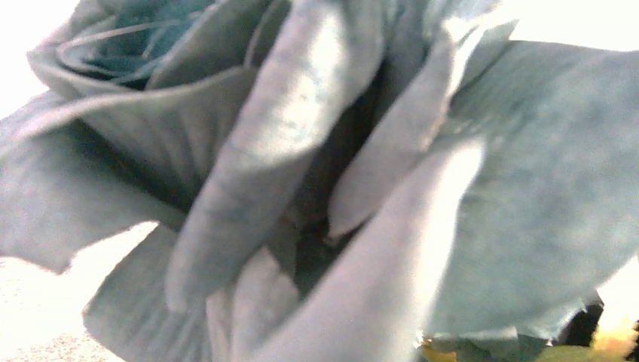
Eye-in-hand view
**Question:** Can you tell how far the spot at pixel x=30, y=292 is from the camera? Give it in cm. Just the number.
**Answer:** 42.2

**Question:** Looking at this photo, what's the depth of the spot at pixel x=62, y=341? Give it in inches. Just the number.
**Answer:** 15.7

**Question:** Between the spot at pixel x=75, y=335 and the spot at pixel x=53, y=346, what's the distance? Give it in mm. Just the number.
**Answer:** 23

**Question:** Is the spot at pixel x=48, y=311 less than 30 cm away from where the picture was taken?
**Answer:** No.

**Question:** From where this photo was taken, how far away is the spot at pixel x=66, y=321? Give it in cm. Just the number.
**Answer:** 41.7

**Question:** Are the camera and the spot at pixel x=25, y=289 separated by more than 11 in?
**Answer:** Yes.

